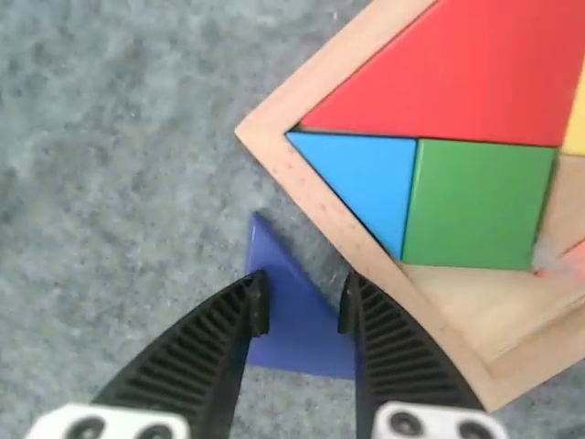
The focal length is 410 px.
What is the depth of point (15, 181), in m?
0.124
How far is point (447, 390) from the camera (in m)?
0.084
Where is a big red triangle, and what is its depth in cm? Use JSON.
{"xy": [482, 69], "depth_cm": 10.7}
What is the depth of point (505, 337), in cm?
13.5
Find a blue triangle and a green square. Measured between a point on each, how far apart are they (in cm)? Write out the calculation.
Blue triangle: pixel (303, 342), depth ≈ 13.4 cm
Green square: pixel (478, 194), depth ≈ 11.5 cm
Gap in the image plane ≈ 6.7 cm
Depth gap = 13.4 - 11.5 = 1.9 cm
Distance = √(gap in the image plane² + depth gap²) = √(6.7² + 1.9²) = 7.0 cm
